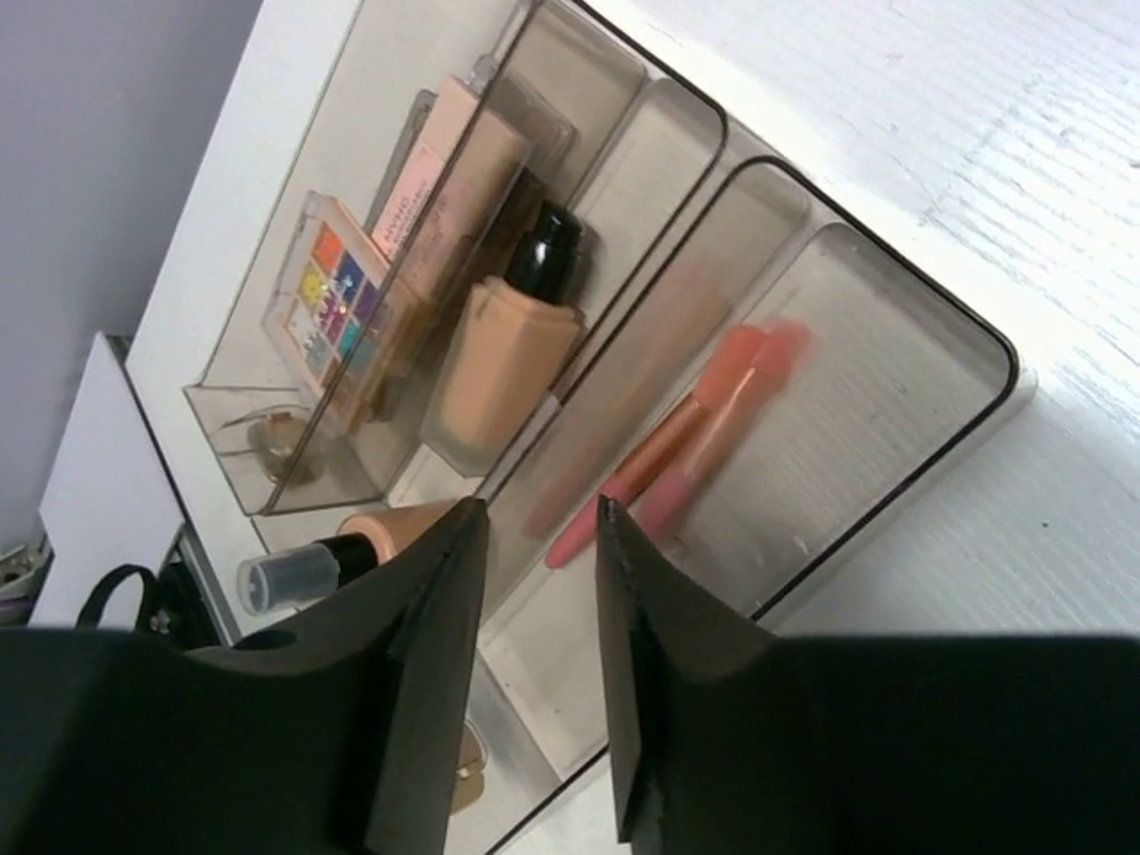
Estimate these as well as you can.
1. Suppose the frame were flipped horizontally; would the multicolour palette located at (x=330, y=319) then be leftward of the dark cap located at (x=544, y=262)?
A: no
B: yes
A
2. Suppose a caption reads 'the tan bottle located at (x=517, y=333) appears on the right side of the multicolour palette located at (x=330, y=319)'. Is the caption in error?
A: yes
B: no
B
